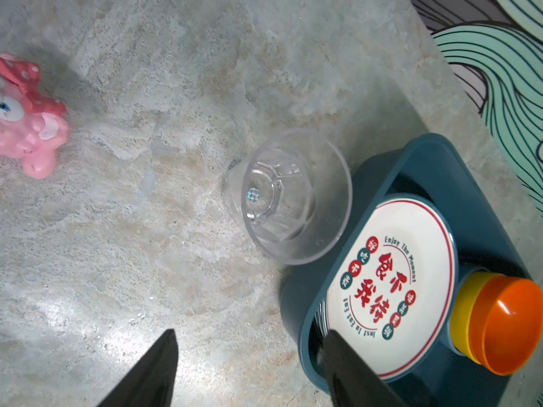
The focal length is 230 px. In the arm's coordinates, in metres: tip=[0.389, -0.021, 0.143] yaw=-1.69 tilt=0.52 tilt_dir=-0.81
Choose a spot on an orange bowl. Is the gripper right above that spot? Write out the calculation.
Orange bowl: pixel (507, 320)
Where the gripper would land: (199, 256)
Offset right in the image ≈ 0.387 m
Offset up in the image ≈ -0.101 m
Image right, in the arm's axes = (cos(yaw), sin(yaw)) = (cos(-1.69), sin(-1.69)) = (-0.119, -0.993)
Image up, in the arm's axes = (-sin(yaw), cos(yaw)) = (0.993, -0.119)
Move = offset right × image right + offset up × image up = 0.387 × (-0.119, -0.993) + (-0.101) × (0.993, -0.119) = (-0.146, -0.372) m
Goal = tip + move = (0.389, -0.021) + (-0.146, -0.372) = (0.243, -0.393) m
Length of the move = √((-0.146)² + (-0.372)²) = 0.400 m
Lined up (within 0.02 m)? 0.400 ≥ 0.02, so no
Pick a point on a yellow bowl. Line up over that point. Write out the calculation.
Yellow bowl: pixel (477, 280)
Where the gripper would land: (199, 256)
Offset right in the image ≈ 0.332 m
Offset up in the image ≈ -0.047 m
Image right, in the arm's axes = (cos(yaw), sin(yaw)) = (cos(-1.69), sin(-1.69)) = (-0.119, -0.993)
Image up, in the arm's axes = (-sin(yaw), cos(yaw)) = (0.993, -0.119)
Move = offset right × image right + offset up × image up = 0.332 × (-0.119, -0.993) + (-0.047) × (0.993, -0.119) = (-0.086, -0.324) m
Goal = tip + move = (0.389, -0.021) + (-0.086, -0.324) = (0.303, -0.345) m
Length of the move = √((-0.086)² + (-0.324)²) = 0.335 m
Lined up before moving (within 0.02 m)? 0.335 ≥ 0.02, so no
